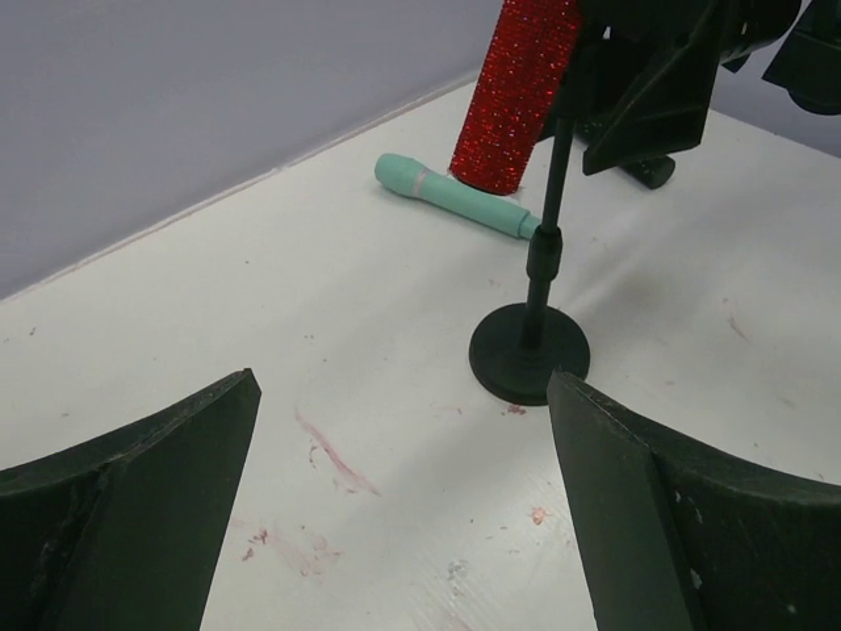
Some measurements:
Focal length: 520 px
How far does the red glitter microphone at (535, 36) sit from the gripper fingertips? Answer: Approximately 185 mm
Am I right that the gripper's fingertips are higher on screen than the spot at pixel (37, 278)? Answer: No
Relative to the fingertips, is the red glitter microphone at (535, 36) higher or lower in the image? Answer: Higher
